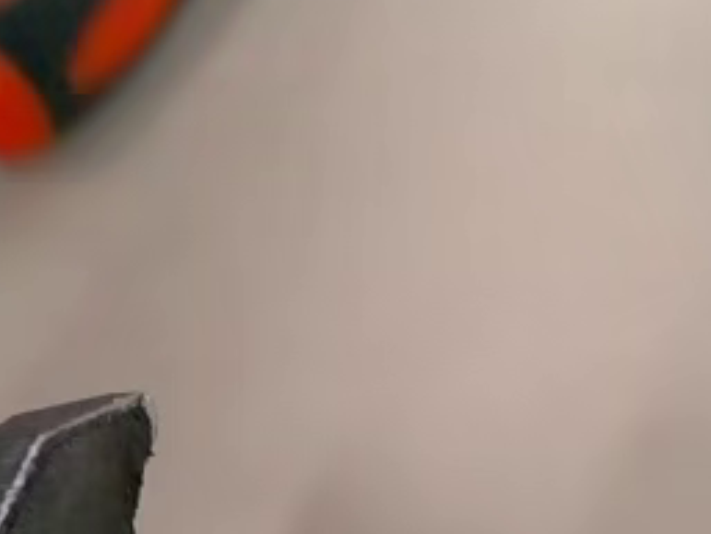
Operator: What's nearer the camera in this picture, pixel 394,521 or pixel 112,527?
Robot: Pixel 112,527.
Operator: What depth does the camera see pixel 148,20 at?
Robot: 6.9 inches.
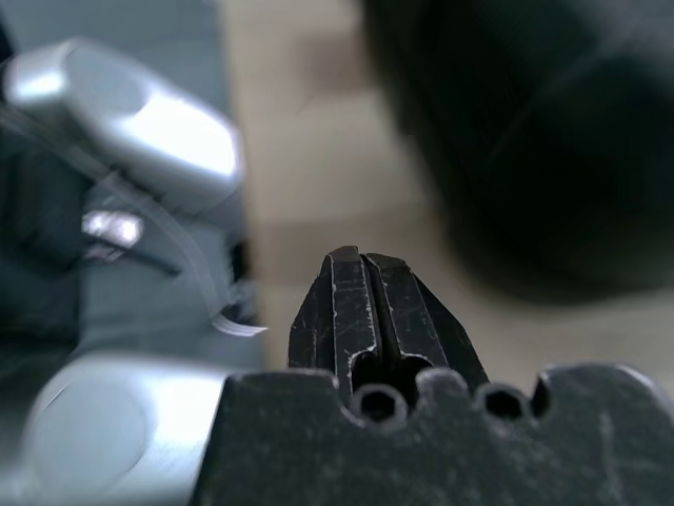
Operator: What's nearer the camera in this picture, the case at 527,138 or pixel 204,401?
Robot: The case at 527,138.
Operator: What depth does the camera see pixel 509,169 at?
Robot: 5.6 inches.
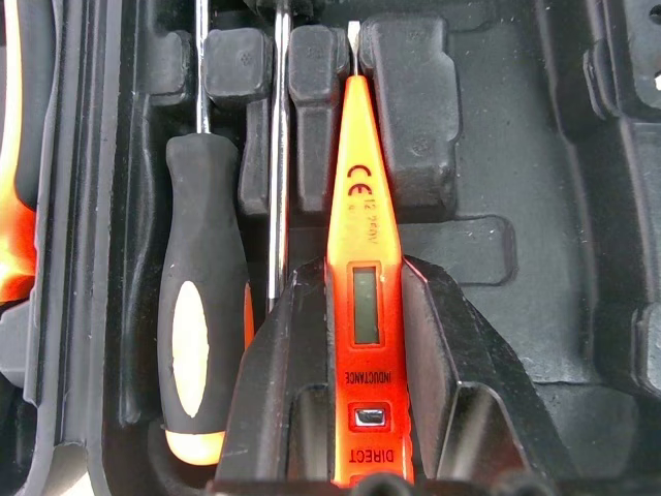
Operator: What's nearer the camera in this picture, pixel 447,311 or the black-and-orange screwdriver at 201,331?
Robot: Pixel 447,311.
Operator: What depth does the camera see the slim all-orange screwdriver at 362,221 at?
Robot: 3.7 inches.
